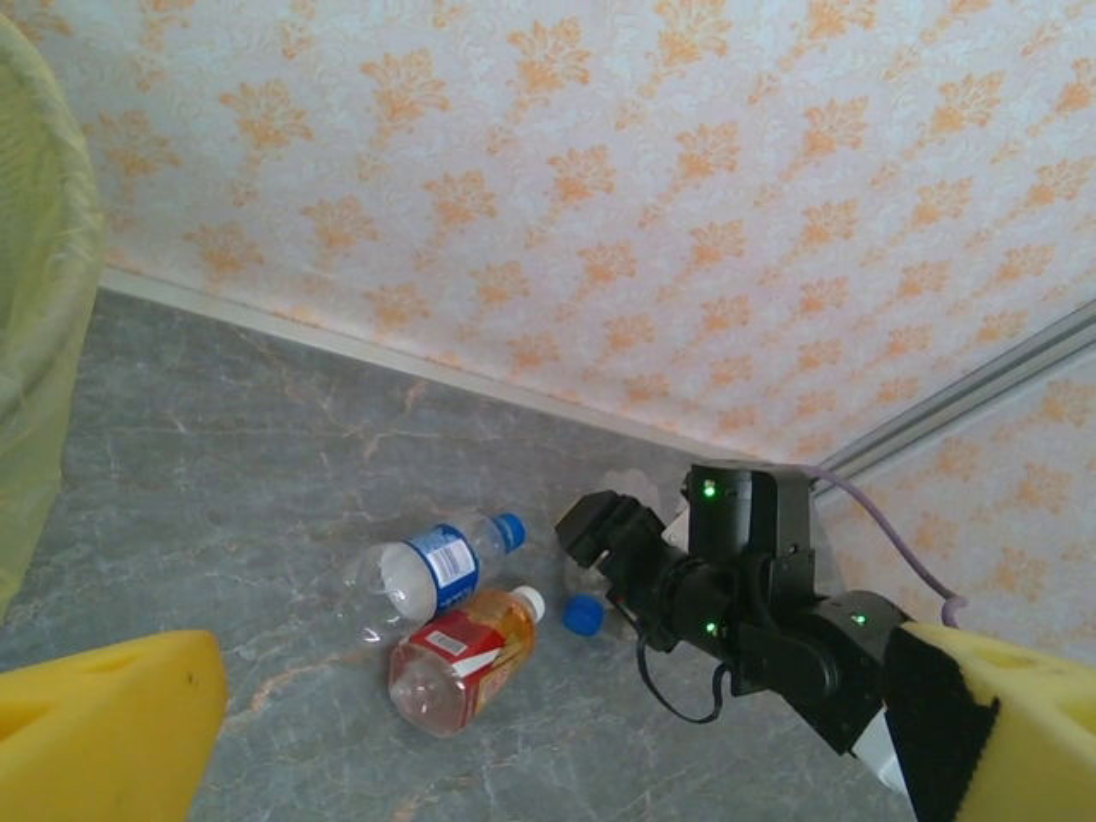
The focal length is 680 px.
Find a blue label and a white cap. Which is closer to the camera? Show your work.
Blue label: pixel (451, 560), depth ~ 45.8 cm
White cap: pixel (531, 595), depth ~ 51.2 cm
Comparison: 45.8 < 51.2
Closer to the camera: blue label
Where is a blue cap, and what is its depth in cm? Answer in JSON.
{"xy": [584, 612], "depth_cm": 52.2}
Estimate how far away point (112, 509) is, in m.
0.413
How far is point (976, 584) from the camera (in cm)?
73.7
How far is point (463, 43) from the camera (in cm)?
42.0
